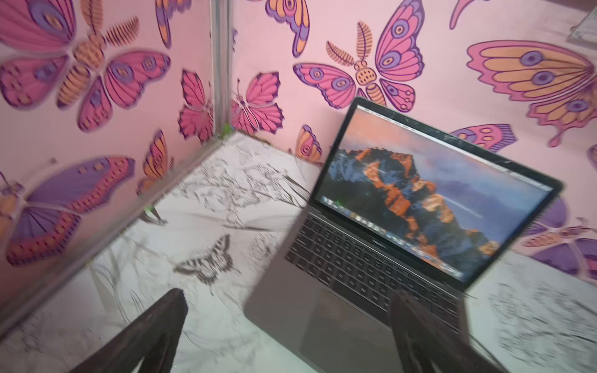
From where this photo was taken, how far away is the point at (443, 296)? 34.2 cm.
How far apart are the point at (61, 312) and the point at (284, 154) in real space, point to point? 42.7 cm.
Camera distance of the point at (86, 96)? 27.2 cm.
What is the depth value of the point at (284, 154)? 51.8 cm.
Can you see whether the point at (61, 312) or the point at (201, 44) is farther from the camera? The point at (201, 44).
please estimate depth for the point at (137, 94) 33.3 cm.
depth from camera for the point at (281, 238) 36.2 cm.
